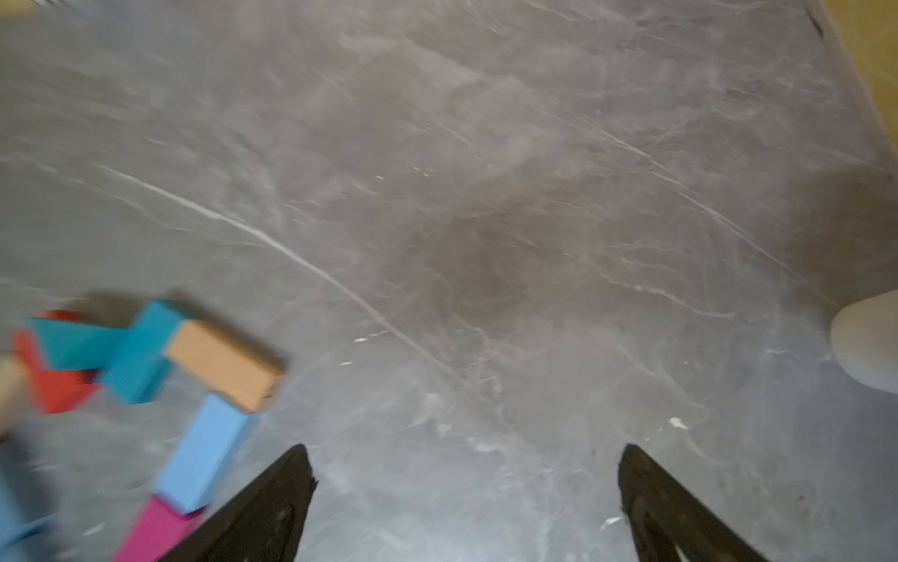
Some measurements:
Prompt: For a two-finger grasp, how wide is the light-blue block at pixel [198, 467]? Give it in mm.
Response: 33 mm or so.

